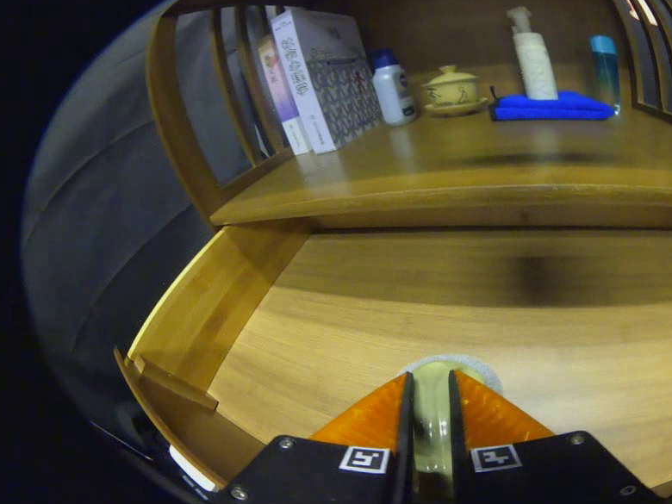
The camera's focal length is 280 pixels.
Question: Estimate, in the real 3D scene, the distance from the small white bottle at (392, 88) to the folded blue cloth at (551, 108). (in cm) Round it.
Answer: 20 cm

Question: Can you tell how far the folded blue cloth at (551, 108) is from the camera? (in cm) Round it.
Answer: 20 cm

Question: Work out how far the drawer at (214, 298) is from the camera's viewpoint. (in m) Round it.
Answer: 0.28 m

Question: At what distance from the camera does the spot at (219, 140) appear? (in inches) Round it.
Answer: 12 in

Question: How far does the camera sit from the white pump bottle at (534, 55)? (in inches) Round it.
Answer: 8 in

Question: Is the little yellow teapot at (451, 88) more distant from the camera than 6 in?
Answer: Yes

